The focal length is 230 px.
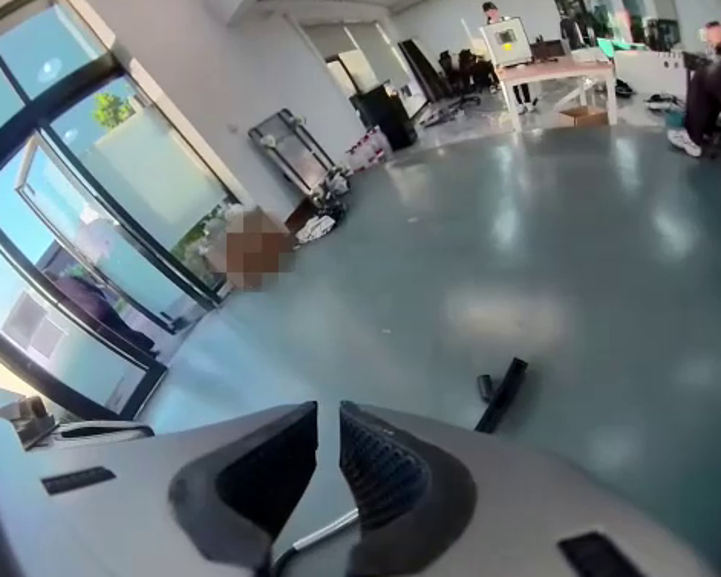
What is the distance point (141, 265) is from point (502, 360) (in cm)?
252.5

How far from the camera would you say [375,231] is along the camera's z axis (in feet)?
5.18

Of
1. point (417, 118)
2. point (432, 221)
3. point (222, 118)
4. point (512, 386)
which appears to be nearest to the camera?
point (512, 386)

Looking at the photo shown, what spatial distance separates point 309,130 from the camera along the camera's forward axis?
8.074 feet

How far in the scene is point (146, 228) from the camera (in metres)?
1.51

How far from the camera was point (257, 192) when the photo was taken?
6.769ft

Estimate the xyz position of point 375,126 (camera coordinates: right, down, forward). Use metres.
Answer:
(0.311, -2.628, 3.319)

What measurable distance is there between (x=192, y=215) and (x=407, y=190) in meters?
2.03

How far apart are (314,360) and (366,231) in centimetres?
99.8

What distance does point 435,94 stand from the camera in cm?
481.3

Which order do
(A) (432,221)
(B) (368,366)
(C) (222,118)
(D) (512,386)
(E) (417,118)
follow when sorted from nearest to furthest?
1. (D) (512,386)
2. (B) (368,366)
3. (A) (432,221)
4. (C) (222,118)
5. (E) (417,118)

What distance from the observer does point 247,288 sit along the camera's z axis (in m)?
1.96

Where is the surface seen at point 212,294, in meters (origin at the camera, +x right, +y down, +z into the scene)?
(-1.460, 0.060, 1.988)

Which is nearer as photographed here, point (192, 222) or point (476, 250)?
point (476, 250)

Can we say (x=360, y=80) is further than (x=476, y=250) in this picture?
Yes

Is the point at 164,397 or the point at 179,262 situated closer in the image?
the point at 164,397

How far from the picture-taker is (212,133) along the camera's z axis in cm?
162.1

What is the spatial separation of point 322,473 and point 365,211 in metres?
1.78

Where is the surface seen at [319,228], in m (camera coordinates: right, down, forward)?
(-0.343, -0.507, 1.888)

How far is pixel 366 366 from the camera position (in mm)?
897

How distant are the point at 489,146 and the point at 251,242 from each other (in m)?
2.26

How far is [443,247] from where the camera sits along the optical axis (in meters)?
1.17

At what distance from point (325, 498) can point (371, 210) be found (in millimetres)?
1835
